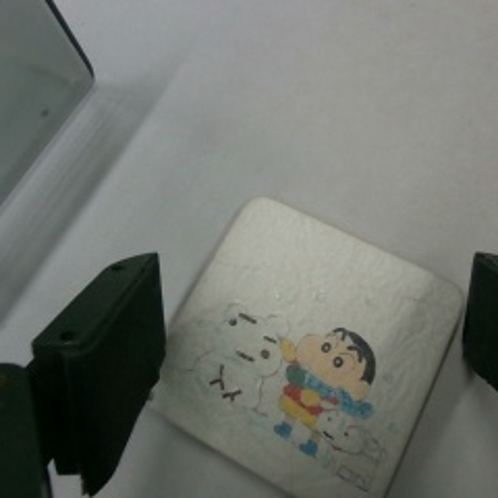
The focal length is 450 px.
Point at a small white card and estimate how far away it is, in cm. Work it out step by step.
Position in the image: (312, 326)
Endpoints: (187, 303), (419, 409)
Apparent span = √((419 − 187)² + (409 − 303)²) = 255 px
True span ≈ 6.0 cm
Distance from the camera = focal length × true span / apparent span = 450 × 6.0 / 255 = 10.6 cm
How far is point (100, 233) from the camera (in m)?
0.122
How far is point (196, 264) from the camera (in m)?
0.118
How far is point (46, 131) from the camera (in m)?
0.126
